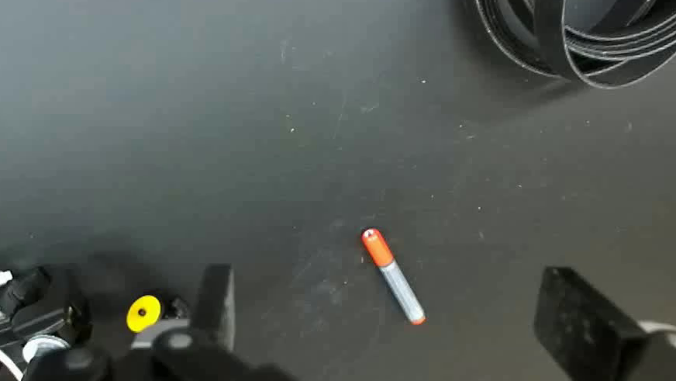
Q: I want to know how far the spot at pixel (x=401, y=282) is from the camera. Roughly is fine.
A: around 58 cm
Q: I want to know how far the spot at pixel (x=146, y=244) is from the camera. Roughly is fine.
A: around 49 cm
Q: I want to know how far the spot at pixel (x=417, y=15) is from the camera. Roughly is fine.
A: around 48 cm
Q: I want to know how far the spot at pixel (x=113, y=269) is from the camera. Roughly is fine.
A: around 49 cm
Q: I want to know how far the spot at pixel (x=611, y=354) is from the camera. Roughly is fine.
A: around 13 cm
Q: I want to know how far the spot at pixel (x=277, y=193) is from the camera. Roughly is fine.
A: around 51 cm
